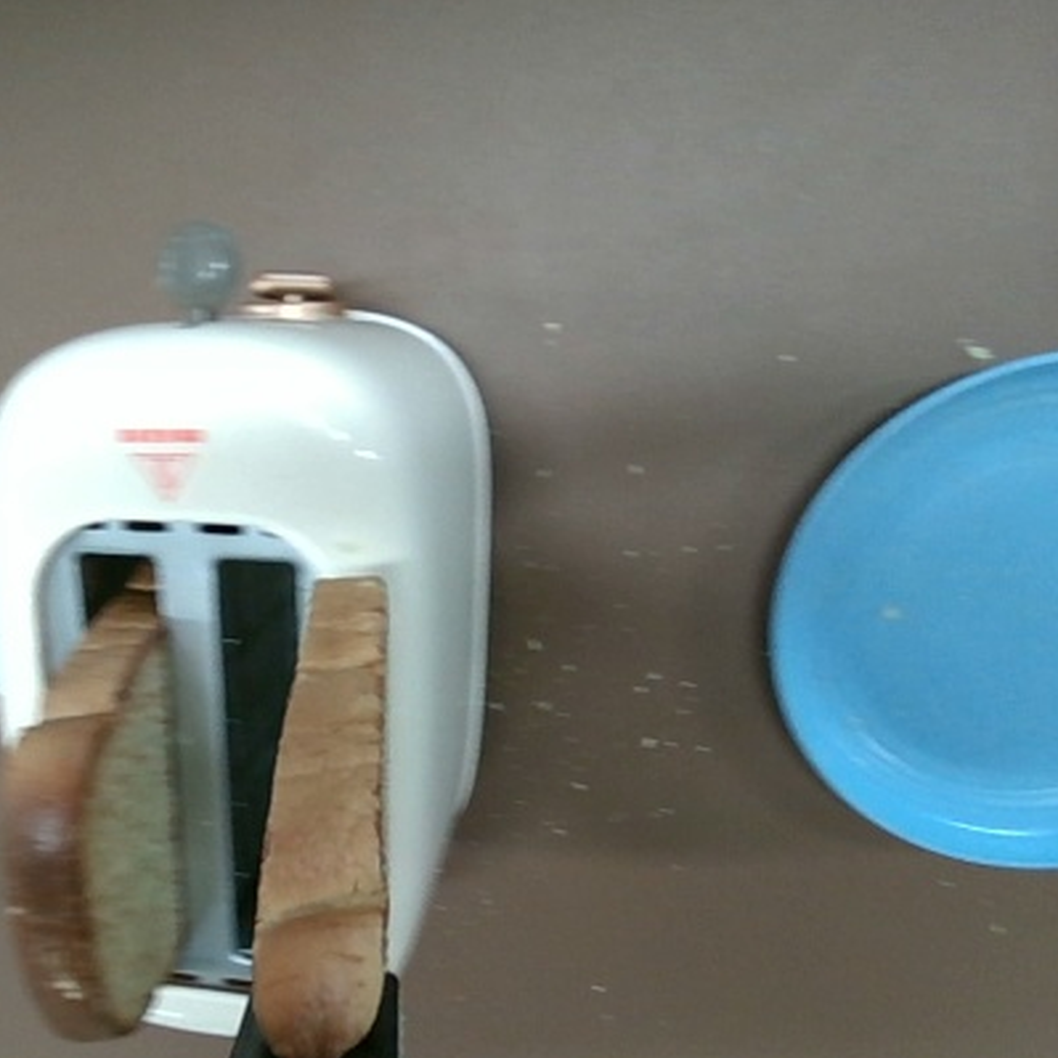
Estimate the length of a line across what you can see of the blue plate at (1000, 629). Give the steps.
Real size ≈ 19.1 cm
Edge pixels: (999, 367), (999, 863)
Size in the image = 863 − 367 = 496 px
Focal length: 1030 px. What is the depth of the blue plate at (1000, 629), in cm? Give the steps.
Distance = focal length × real size ÷ size in the image = 1030 × 19.1 ÷ 496 = 39.7 cm
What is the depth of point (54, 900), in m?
0.242
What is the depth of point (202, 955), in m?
0.327
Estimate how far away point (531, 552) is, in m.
0.427
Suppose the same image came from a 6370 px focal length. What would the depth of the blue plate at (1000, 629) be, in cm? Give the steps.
Distance = focal length × real size ÷ size in the image = 6370 × 19.1 ÷ 496 = 245.3 cm
